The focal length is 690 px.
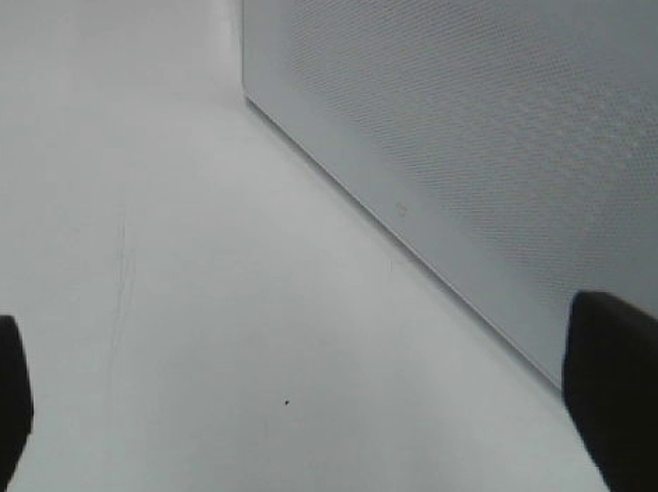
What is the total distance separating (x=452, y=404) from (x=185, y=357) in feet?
0.509

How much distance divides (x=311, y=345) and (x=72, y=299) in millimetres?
149

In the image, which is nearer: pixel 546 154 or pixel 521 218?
pixel 546 154

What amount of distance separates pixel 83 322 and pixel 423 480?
21.3 cm

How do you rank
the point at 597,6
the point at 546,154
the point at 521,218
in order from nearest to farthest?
the point at 597,6, the point at 546,154, the point at 521,218

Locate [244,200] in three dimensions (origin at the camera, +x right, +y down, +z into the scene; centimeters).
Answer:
(-6.0, -3.2, 48.5)

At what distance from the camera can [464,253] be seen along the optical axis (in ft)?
1.371

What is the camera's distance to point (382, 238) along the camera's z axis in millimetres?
474

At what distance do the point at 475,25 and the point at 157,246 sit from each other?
0.249 m

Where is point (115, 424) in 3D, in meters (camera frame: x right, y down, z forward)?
(-0.115, 0.096, 0.380)

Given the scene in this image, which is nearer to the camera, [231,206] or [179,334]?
[179,334]

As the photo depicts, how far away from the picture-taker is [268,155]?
514 millimetres

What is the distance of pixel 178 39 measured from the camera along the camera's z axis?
593mm

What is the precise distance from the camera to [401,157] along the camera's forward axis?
1.359 ft

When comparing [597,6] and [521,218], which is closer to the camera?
[597,6]

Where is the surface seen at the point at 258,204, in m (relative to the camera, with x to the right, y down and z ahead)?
(-0.050, -0.029, 0.483)

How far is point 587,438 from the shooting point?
121 millimetres

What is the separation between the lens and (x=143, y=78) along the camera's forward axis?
0.556m

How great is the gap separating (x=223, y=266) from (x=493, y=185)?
182 mm

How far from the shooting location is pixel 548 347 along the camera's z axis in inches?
15.91

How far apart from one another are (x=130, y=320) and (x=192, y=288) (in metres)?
0.042

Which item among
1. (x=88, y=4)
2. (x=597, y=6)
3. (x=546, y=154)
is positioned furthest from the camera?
(x=88, y=4)

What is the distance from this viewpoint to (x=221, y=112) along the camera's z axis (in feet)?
1.768
